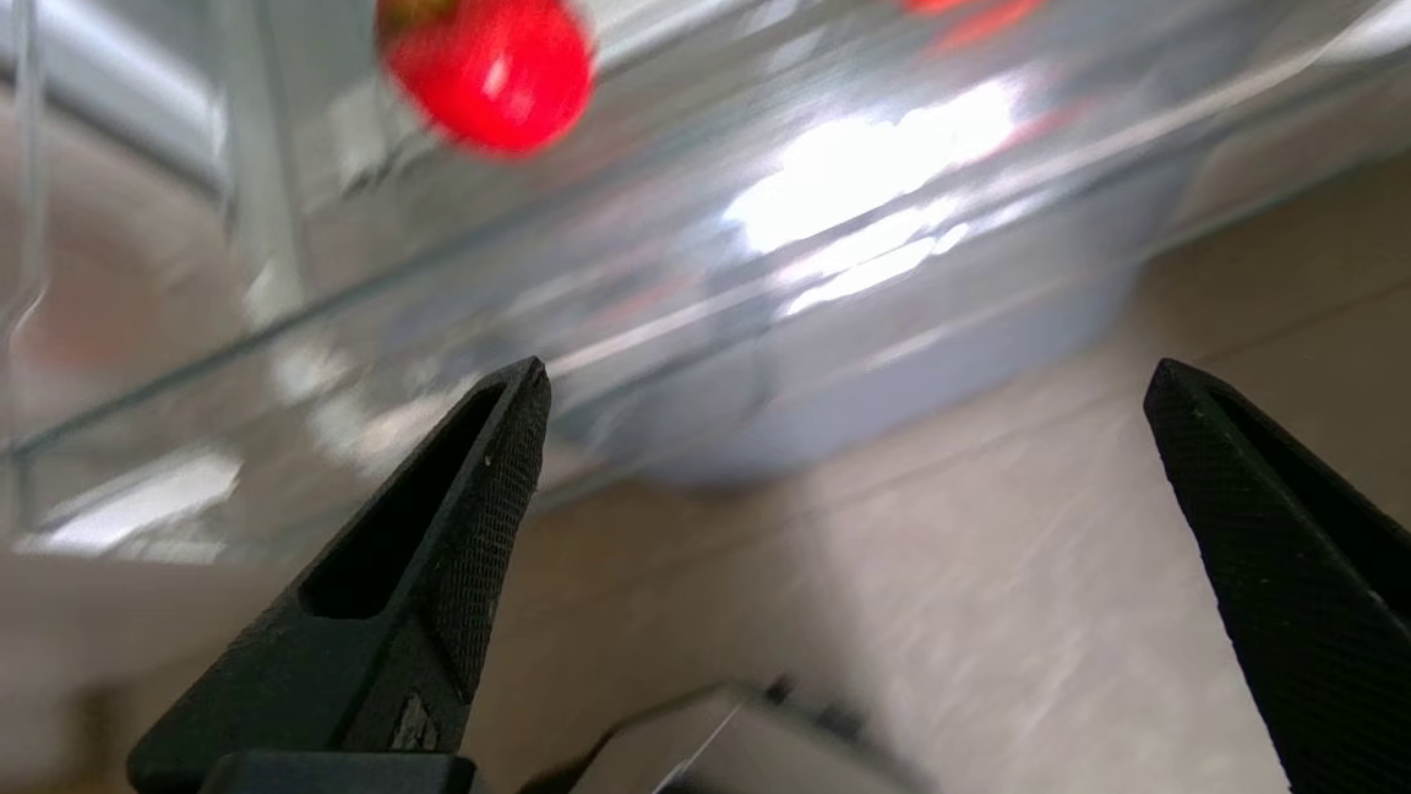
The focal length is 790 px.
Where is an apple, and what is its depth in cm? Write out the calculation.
Location: (481, 43)
Edge pixels: (380, 58), (592, 58)
Size in the image = 592 − 380 = 212 px
True size ≈ 7.8 cm
Depth = focal length × true size / size in the image = 790 × 7.8 / 212 = 29.1 cm
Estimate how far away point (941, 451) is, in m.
1.140
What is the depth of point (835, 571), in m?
1.126
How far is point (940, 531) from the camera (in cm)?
110.9
